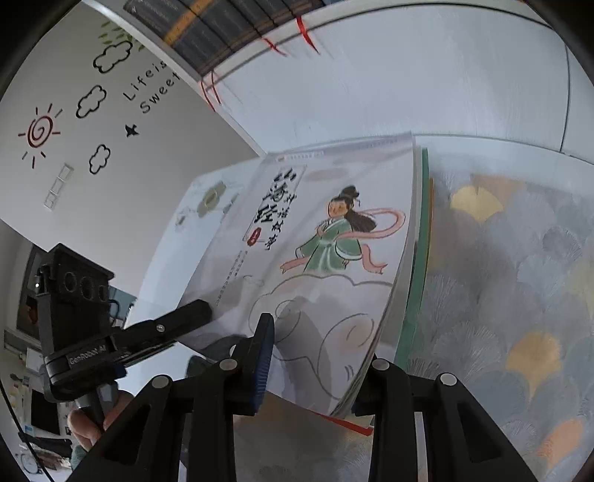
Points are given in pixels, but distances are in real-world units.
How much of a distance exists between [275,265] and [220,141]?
65.04 inches

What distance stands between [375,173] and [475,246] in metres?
0.10

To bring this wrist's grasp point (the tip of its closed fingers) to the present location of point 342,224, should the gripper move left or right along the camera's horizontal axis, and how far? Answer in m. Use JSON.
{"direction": "right", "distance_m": 0.026}

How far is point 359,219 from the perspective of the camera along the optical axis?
141mm

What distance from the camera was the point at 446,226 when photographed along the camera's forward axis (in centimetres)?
16.8

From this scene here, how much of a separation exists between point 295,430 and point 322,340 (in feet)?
0.37

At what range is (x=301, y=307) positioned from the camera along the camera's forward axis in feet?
0.41

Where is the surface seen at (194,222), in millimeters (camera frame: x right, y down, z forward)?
(-212, -79, 422)

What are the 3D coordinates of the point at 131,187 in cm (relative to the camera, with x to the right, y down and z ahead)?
(-98.5, -43.6, 102.7)

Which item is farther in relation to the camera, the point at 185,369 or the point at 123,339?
the point at 185,369

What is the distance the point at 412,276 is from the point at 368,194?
63mm

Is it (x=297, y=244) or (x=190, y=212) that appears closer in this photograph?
(x=297, y=244)

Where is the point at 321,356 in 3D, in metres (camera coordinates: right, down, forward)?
(0.010, 0.044, 0.102)

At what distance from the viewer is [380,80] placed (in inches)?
7.05

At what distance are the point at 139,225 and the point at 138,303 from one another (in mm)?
964

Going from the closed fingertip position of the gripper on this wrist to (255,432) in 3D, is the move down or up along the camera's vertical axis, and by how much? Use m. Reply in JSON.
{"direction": "down", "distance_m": 0.121}

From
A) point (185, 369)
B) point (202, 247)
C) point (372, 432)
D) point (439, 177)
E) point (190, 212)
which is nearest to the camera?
point (372, 432)

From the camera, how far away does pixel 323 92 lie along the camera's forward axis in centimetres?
22.2

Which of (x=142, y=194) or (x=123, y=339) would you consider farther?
(x=142, y=194)

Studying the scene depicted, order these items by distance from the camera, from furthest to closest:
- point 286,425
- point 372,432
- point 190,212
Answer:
point 190,212 → point 286,425 → point 372,432

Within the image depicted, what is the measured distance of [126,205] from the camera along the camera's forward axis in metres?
1.02

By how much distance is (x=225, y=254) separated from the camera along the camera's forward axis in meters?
0.19

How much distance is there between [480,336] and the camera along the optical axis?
117 millimetres

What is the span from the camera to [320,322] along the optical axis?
11.3cm

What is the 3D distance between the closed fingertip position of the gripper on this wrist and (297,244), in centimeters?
5.5

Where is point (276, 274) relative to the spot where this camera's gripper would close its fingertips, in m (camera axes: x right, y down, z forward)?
(-0.016, -0.029, 0.019)
